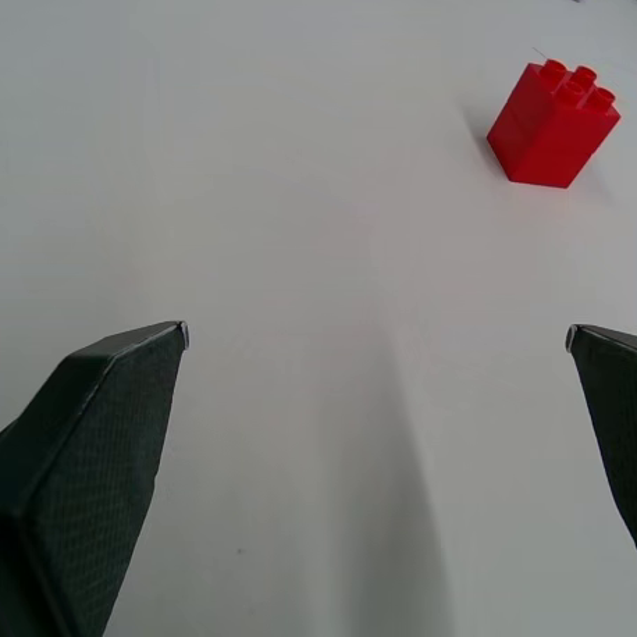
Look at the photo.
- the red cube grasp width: 0.043 m
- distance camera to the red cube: 0.218 m
